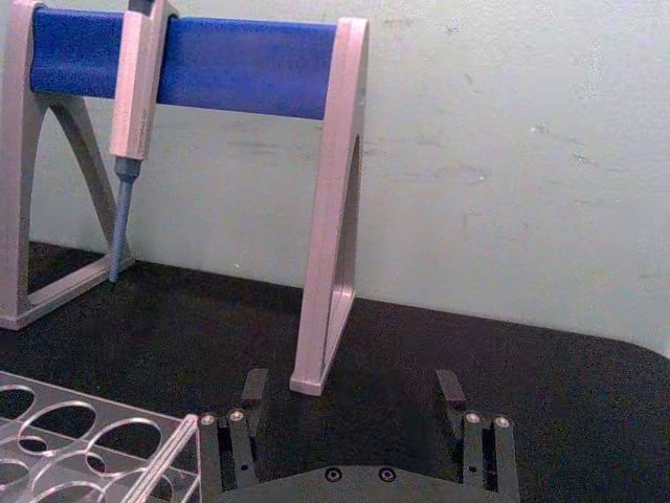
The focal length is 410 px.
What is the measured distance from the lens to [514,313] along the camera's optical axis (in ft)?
1.49

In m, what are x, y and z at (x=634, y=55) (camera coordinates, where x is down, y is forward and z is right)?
(-0.171, 0.355, 0.263)

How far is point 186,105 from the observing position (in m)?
0.32

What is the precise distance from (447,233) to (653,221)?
195mm

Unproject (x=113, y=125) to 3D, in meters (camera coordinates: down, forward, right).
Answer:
(-0.093, 0.299, -0.160)

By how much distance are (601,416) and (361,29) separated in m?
0.35

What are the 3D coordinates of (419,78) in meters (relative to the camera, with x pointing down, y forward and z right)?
(-0.166, 0.393, 0.083)

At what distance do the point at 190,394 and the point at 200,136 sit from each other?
0.28m

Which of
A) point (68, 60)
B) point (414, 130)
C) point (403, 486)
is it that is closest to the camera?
point (403, 486)

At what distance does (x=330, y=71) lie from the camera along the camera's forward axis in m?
0.29

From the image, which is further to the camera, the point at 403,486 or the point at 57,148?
the point at 57,148

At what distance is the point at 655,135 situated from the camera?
37.3cm

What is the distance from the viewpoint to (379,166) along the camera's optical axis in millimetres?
428

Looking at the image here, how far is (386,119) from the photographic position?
411mm

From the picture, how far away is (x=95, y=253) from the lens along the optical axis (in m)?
0.54

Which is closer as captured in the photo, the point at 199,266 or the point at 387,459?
the point at 387,459

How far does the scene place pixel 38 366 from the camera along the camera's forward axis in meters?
0.33

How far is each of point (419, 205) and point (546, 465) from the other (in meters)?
0.26

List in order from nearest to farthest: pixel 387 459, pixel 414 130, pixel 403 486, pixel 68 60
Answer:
pixel 403 486 → pixel 387 459 → pixel 68 60 → pixel 414 130

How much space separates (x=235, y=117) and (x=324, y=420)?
1.049ft

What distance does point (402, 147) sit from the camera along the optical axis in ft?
1.37

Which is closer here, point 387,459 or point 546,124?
point 387,459

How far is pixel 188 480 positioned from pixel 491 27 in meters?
0.42
